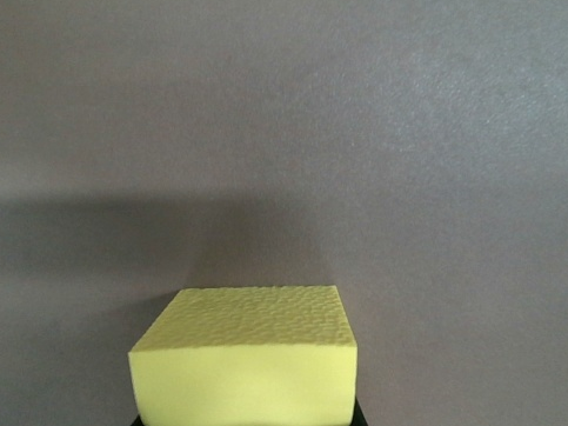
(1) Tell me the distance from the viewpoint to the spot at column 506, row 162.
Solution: 170 millimetres
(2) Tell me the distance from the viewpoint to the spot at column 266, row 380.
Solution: 114 millimetres
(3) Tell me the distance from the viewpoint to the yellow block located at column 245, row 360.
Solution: 113 millimetres
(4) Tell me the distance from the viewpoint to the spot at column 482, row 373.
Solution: 179 millimetres
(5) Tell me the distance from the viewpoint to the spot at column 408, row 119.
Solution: 168 millimetres
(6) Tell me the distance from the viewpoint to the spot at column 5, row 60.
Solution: 167 millimetres
